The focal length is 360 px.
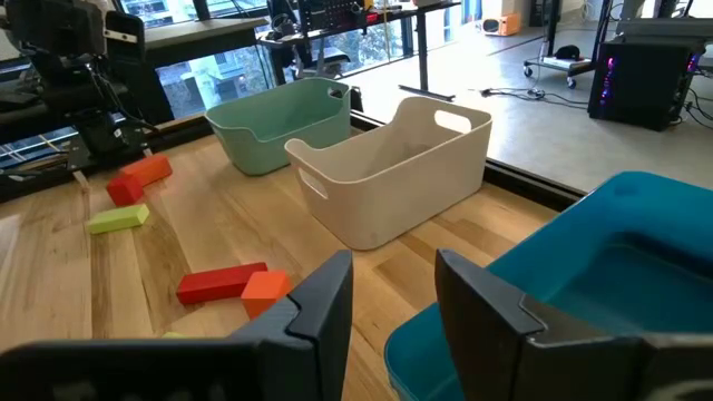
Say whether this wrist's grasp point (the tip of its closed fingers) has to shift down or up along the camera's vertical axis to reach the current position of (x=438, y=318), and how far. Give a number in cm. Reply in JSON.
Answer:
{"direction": "down", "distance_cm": 4.6}

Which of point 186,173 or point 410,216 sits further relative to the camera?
point 186,173

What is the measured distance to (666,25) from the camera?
2125mm

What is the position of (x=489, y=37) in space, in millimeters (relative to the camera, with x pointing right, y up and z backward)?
(1789, 2337, -5092)

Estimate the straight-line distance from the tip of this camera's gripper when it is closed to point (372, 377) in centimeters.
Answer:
16.6

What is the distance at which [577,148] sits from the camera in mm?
2172

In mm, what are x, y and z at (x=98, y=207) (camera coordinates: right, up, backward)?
(-374, -8, -504)

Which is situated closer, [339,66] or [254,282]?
[254,282]

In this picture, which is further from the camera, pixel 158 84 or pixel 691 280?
pixel 158 84

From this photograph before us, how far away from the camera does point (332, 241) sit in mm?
372

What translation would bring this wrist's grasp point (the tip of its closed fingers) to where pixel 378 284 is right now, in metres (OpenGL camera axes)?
(0.002, -0.053, -0.203)

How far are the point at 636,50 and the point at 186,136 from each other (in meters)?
2.61

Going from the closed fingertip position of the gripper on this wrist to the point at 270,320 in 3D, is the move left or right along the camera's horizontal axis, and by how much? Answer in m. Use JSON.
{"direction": "left", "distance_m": 0.027}

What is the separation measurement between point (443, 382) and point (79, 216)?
1.709 ft

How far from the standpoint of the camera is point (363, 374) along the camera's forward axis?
0.800ft

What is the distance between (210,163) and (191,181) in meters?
0.06

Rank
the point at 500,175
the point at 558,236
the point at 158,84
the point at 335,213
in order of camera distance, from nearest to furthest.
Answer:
the point at 558,236 → the point at 335,213 → the point at 500,175 → the point at 158,84

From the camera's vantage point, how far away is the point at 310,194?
1.268ft

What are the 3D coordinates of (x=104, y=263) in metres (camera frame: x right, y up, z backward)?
(-0.283, -0.067, -0.389)

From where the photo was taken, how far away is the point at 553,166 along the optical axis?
2033mm

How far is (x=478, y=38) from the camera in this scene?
5137mm

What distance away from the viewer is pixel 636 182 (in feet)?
0.92

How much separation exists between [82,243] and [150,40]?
729 millimetres

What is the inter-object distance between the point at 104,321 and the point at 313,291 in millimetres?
336

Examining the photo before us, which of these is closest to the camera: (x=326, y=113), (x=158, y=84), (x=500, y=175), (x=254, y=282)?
(x=254, y=282)

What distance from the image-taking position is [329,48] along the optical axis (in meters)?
3.41

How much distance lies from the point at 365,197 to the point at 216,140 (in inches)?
18.47
